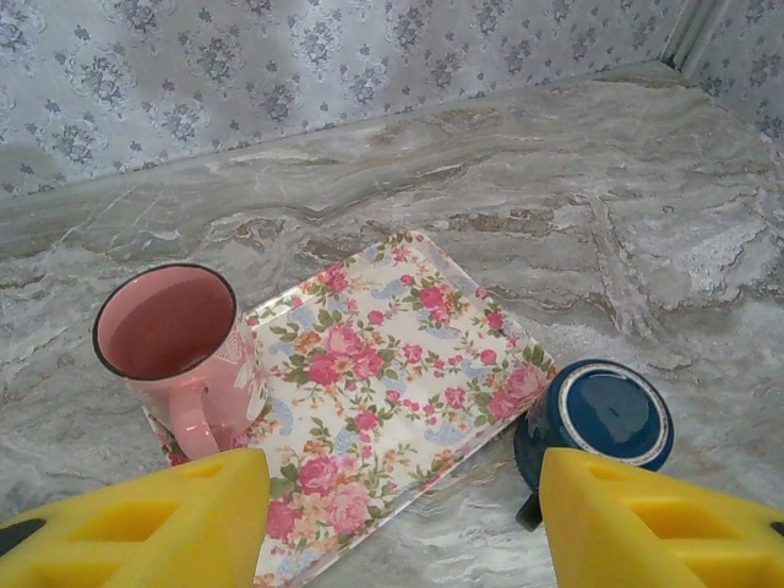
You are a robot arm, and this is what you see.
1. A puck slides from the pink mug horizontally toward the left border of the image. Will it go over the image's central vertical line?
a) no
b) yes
a
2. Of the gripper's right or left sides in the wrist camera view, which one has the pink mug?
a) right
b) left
b
